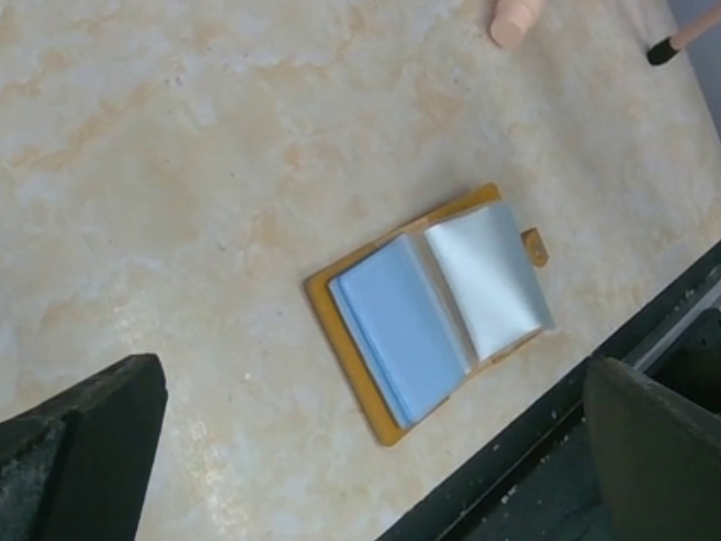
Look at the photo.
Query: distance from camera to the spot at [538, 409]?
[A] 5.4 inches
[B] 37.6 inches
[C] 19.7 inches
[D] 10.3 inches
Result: C
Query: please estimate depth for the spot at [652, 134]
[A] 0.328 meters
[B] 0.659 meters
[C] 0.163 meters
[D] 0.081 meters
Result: B
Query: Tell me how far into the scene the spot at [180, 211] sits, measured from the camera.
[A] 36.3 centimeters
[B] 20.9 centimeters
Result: A
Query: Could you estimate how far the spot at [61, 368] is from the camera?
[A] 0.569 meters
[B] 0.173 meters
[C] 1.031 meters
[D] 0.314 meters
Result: D
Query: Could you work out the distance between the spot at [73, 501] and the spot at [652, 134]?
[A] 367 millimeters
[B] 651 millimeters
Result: B
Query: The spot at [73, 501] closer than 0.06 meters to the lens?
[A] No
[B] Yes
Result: A
